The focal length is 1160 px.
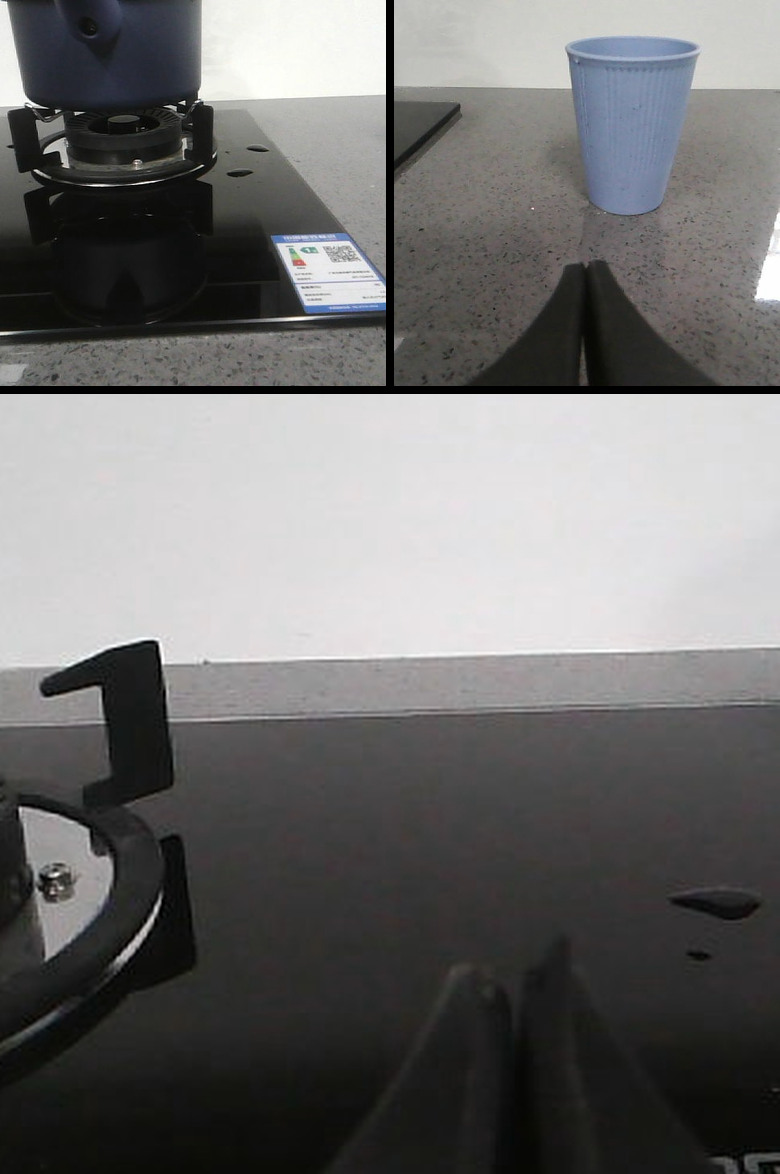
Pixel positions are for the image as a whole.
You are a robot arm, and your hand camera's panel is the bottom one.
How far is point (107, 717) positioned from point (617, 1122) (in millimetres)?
313

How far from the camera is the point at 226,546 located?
0.546 metres

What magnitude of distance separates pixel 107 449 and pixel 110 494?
0.020m

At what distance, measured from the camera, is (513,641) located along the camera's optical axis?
56.1 centimetres

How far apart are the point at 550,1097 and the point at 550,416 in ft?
1.558

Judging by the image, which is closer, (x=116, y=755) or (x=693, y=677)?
(x=116, y=755)

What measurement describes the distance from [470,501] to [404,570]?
4.5 cm

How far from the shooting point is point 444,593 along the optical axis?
0.552 metres

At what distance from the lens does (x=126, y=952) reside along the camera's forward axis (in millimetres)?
319

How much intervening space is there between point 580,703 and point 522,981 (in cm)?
21.3

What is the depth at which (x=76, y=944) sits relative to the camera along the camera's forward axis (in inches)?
12.21

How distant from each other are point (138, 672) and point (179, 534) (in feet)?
0.644

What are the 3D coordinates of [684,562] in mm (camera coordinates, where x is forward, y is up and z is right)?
(542, 106, 141)

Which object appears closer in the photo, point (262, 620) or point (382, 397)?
point (382, 397)

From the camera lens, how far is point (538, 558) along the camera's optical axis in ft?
1.782

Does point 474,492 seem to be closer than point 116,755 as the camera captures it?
No

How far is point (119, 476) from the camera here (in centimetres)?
53.5

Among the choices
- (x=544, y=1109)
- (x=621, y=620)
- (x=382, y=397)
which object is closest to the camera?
(x=544, y=1109)

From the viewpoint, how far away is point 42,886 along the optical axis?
33.9 cm

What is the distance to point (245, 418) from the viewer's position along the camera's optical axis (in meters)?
0.522

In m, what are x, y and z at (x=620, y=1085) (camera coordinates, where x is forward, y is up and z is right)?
(0.083, -0.021, 0.016)

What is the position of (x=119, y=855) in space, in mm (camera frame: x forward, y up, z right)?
(350, -20, -77)

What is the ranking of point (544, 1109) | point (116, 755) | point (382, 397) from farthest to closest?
point (382, 397) > point (116, 755) > point (544, 1109)
